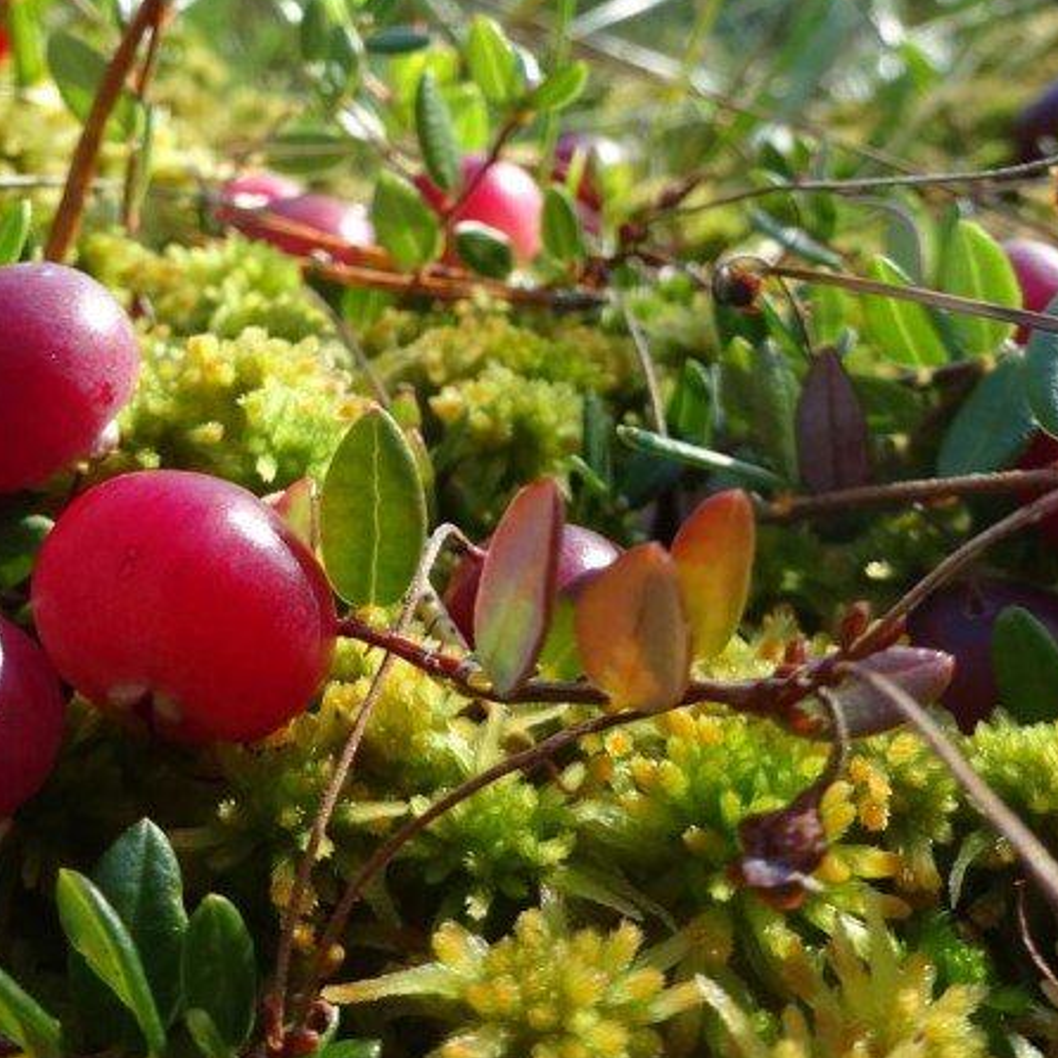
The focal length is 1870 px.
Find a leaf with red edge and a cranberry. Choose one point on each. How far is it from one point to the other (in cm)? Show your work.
Leaf with red edge: at (520, 584), depth: about 7.7 cm
Cranberry: at (183, 606), depth: about 8.0 cm
Difference across the image: about 1.4 cm
Depth difference = 8.0 - 7.7 = 0.3 cm
Total distance = sqrt(difference across the image^2 + depth difference^2) = sqrt(1.4^2 + 0.3^2) = 1.4 cm
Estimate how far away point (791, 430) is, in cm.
10.4
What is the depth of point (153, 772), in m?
0.09
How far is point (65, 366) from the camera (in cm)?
9.3
